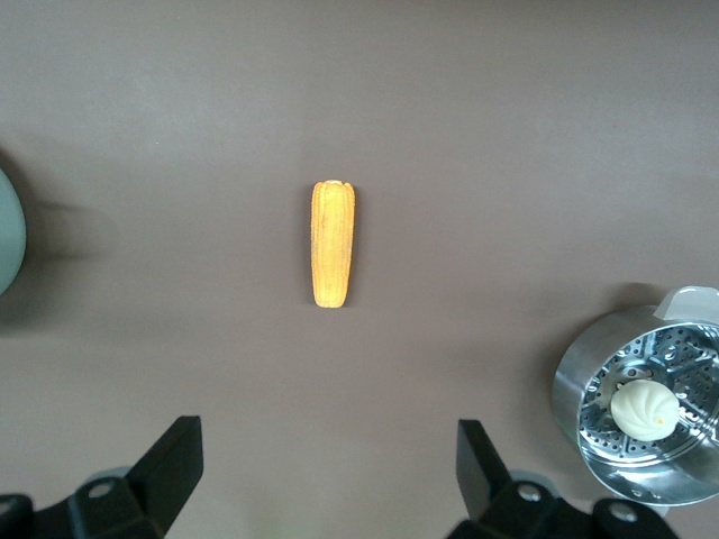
what is distance of pixel (145, 519) to the camera
Give it in cm. Round it. Format: JSON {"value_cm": 9}
How far away does pixel (44, 97) sit from the point where this was shot? Give it in cm. Round it. Format: JSON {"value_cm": 53}
What's the range from the camera to pixel (458, 235)? Give it in cm. Round it. Format: JSON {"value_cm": 55}
